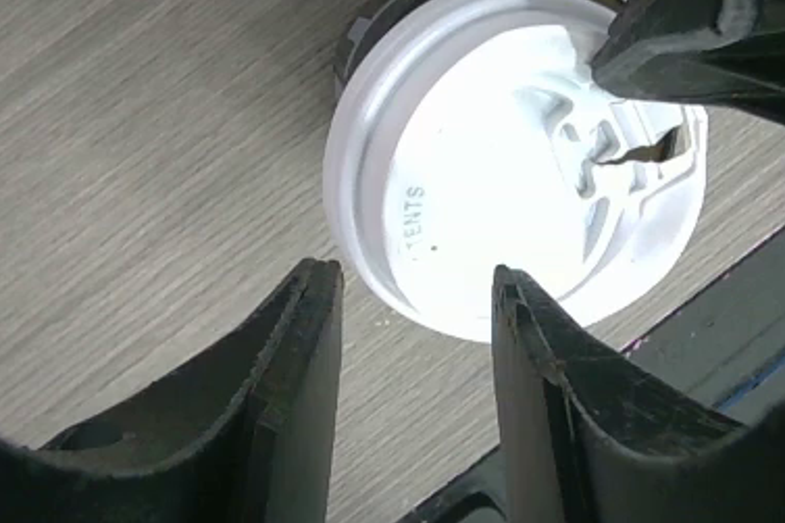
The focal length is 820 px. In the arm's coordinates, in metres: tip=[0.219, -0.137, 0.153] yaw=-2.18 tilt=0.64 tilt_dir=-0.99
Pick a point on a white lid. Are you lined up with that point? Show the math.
White lid: at (475, 132)
Spot straight below the gripper: (385, 232)
Offset right in the image ≈ 0.021 m
Offset up in the image ≈ 0.019 m
Image right, in the arm's axes = (cos(yaw), sin(yaw)) = (cos(-2.18), sin(-2.18)) = (-0.572, -0.820)
Image up, in the arm's axes = (-sin(yaw), cos(yaw)) = (0.820, -0.572)
Move = offset right × image right + offset up × image up = 0.021 × (-0.572, -0.820) + 0.019 × (0.820, -0.572) = (0.004, -0.028) m
New position = tip + move = (0.219, -0.137) + (0.004, -0.028) = (0.223, -0.165) m
Distance to move = √(0.004² + (-0.028)²) = 0.028 m
Lined up (within 0.02 m)? 0.028 ≥ 0.02, so no
